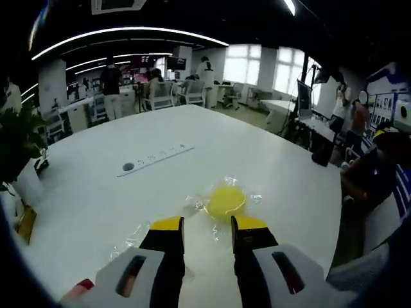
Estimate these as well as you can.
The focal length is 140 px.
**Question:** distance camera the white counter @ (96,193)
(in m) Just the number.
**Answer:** 0.271

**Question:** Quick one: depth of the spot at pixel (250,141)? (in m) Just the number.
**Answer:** 0.589

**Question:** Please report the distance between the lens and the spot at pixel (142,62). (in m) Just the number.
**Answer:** 2.363

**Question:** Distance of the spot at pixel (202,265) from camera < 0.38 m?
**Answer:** yep

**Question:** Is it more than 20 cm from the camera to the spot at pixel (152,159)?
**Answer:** yep

